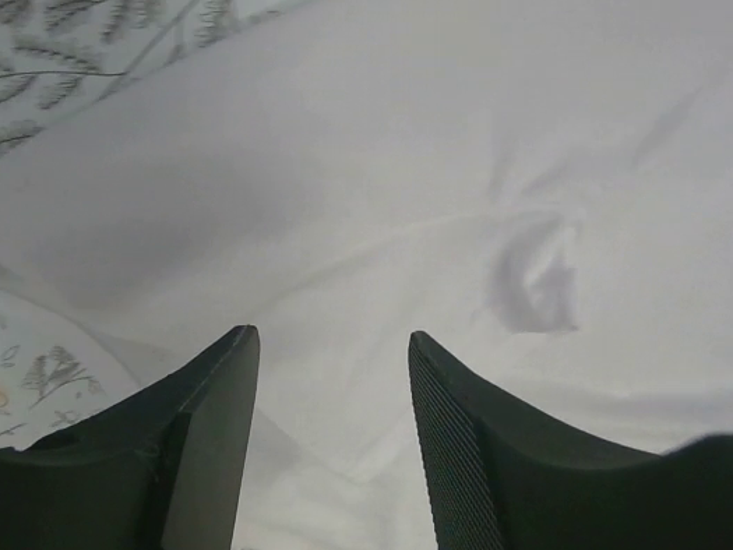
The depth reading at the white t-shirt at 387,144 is 20.9 cm.
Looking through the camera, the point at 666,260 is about 27.3 cm away.
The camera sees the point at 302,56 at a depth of 18.6 cm.
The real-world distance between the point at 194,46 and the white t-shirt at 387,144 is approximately 7.7 cm.
